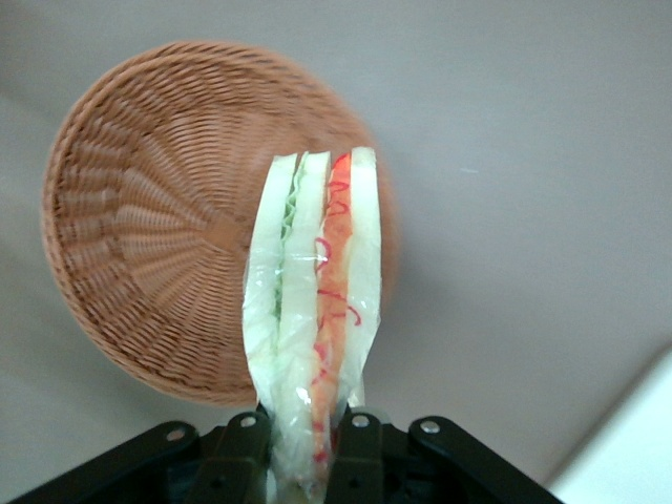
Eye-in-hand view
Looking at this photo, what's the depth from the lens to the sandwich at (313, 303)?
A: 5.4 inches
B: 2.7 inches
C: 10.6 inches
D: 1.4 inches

A

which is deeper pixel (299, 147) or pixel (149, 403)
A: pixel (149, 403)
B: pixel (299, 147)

A

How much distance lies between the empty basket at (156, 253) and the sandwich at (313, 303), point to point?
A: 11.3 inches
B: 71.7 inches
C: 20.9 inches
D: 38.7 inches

A

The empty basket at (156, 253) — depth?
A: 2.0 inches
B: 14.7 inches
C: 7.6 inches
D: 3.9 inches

B

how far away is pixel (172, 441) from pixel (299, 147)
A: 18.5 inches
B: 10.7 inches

B

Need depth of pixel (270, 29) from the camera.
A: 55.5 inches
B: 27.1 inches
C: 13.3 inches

C

